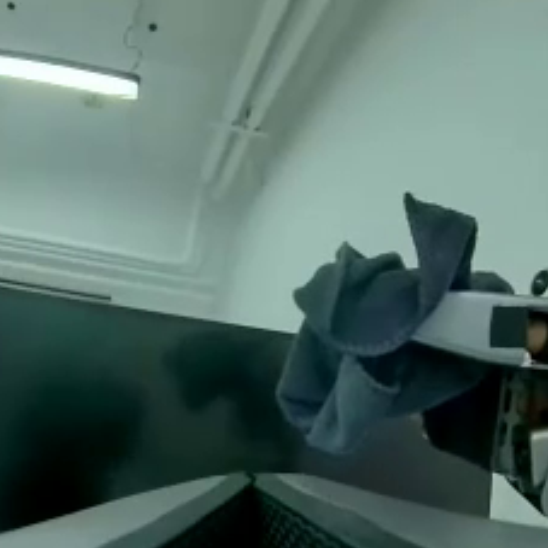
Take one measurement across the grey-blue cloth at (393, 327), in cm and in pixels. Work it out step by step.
True span ≈ 12.6 cm
Opposite edges: (285, 415), (469, 266)
Apparent span = √((469 − 285)² + (415 − 266)²) = 237 px
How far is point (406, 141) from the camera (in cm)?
119.5
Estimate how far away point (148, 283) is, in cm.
335.6
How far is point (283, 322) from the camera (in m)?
2.043
